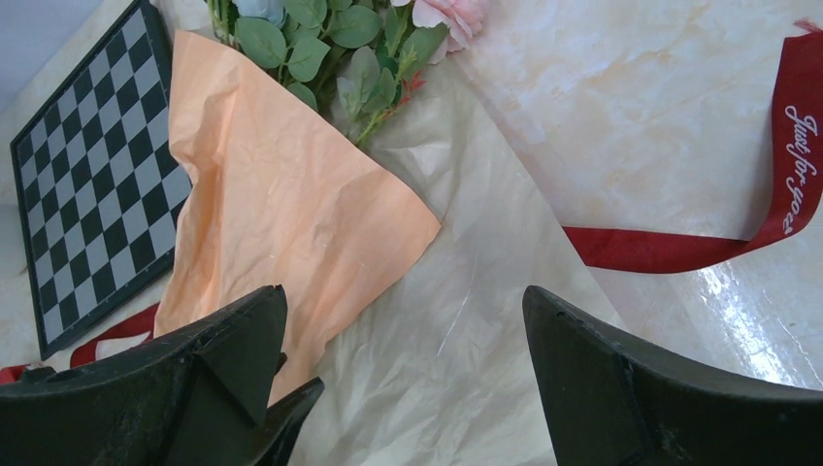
Q: Gripper needs to go left or right to reach the paper seen at (301, 220)?
A: left
Q: How far must the end effector move forward until its tips are level with the paper seen at (301, 220)?
A: 5.3 inches
